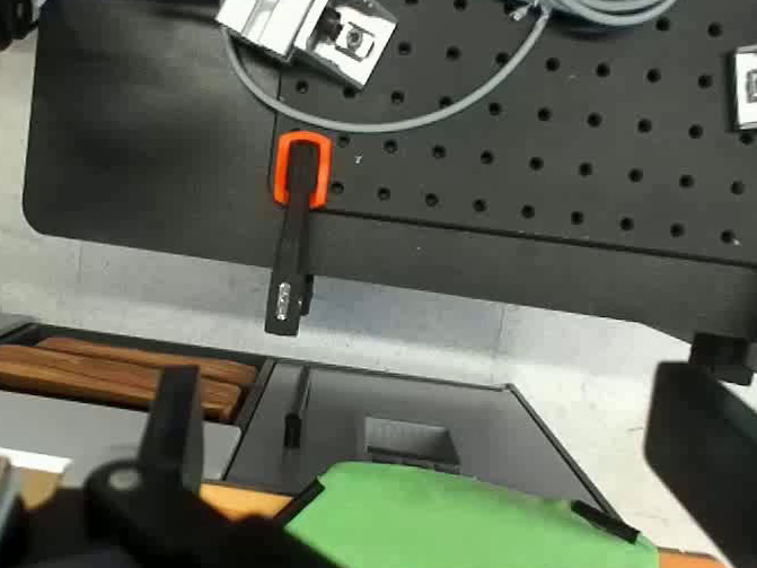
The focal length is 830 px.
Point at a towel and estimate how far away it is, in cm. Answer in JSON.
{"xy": [460, 527], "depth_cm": 59.8}
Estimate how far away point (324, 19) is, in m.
0.431
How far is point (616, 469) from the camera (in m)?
1.146
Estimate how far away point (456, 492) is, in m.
0.607
